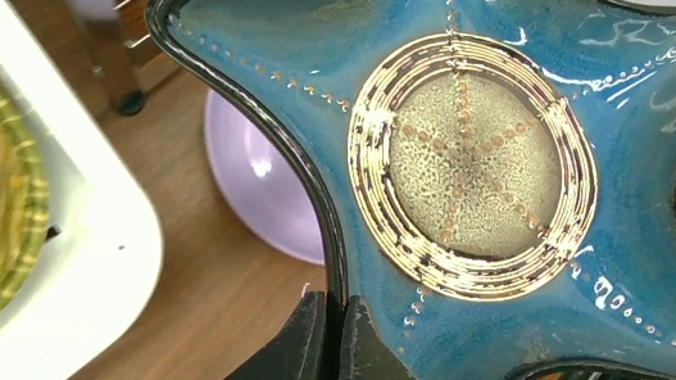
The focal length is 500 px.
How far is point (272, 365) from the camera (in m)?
0.091
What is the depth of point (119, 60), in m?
0.286
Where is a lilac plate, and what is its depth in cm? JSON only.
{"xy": [262, 189], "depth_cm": 37.1}
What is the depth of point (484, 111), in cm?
18.5
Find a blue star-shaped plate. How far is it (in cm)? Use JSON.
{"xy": [488, 121], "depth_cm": 18.5}
